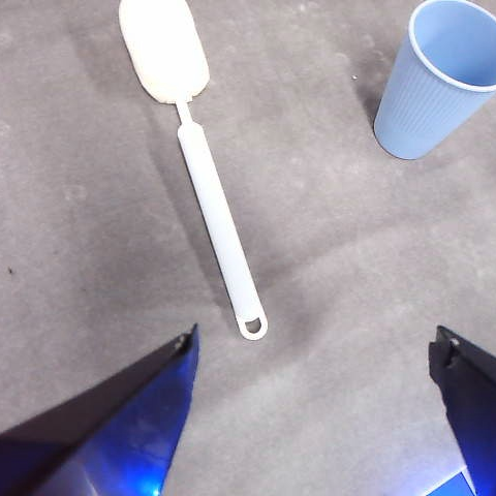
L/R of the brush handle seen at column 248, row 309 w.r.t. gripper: left
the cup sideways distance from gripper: 0.108 m right
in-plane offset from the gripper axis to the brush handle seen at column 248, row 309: 0.047 m left and 0.079 m down
